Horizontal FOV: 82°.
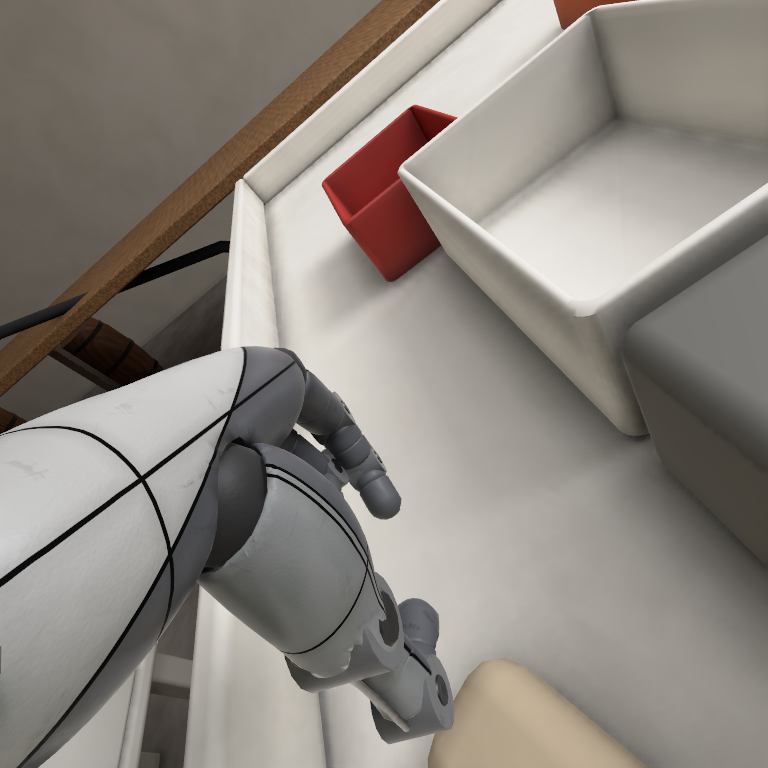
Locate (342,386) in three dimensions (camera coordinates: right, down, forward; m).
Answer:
(-0.047, 0.003, 0.499)

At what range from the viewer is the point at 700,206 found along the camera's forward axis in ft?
1.15

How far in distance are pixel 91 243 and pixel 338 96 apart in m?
3.36

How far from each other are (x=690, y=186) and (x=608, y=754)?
0.41m

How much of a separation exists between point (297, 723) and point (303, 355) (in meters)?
0.41

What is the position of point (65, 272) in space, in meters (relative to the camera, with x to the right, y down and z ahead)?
(-2.650, -0.928, 3.660)

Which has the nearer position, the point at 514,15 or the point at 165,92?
the point at 514,15

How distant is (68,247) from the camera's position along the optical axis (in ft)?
11.67

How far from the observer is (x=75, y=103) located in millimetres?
3054

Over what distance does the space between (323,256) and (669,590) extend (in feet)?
2.24

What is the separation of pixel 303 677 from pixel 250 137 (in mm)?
2208

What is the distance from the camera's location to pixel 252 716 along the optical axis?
24.1 centimetres

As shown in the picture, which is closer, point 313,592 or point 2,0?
point 313,592

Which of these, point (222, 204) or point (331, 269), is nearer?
point (331, 269)

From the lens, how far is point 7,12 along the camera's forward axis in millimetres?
2727

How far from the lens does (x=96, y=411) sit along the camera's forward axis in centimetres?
7.1

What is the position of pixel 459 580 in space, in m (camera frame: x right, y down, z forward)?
(0.050, 0.129, 0.290)

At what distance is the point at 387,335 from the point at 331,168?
75.7 centimetres

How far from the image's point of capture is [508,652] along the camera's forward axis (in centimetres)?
24.9

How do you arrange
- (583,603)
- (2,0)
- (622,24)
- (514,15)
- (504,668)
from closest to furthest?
(504,668) → (583,603) → (622,24) → (514,15) → (2,0)

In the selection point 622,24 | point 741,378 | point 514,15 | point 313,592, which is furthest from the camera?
point 514,15

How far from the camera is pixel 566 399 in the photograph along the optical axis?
32.5 cm

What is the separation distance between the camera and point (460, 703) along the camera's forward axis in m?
0.21
